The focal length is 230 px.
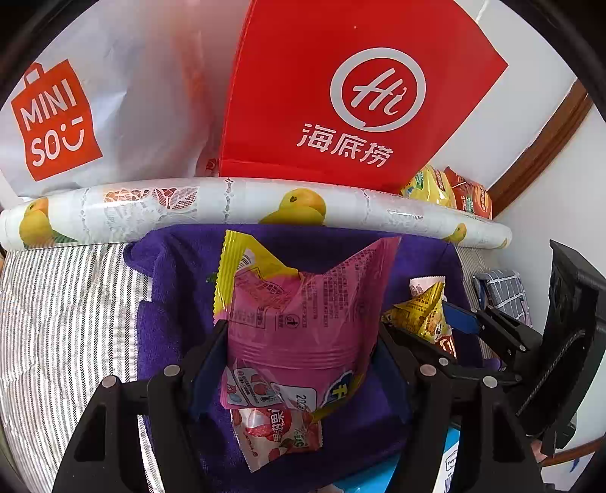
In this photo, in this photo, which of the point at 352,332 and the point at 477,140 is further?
the point at 477,140

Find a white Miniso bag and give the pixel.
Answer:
(95, 106)

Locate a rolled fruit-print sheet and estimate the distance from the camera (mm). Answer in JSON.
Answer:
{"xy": [246, 205], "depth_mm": 167}

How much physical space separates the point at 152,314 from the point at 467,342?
32.5 cm

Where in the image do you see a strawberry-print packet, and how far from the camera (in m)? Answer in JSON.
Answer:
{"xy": [280, 429], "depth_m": 0.132}

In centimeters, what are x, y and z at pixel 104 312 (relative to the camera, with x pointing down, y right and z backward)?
(4.1, -16.3, -14.2)

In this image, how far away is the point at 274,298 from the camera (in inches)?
3.81

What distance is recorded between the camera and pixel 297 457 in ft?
0.419

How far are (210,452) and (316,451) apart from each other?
78mm

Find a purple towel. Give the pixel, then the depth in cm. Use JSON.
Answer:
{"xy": [182, 288], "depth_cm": 15.5}

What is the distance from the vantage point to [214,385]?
0.082 metres

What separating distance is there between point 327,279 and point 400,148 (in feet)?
0.604

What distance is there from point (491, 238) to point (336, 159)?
361mm

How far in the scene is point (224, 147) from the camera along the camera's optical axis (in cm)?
17.7

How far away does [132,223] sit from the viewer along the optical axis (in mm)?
142

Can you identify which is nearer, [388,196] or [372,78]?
[372,78]

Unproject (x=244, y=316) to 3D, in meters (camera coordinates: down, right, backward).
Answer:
(0.021, -0.022, -0.092)

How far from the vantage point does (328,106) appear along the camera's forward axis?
15.3cm

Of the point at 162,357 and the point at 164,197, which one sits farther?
the point at 164,197

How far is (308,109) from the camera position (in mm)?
155

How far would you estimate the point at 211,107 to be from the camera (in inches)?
6.77
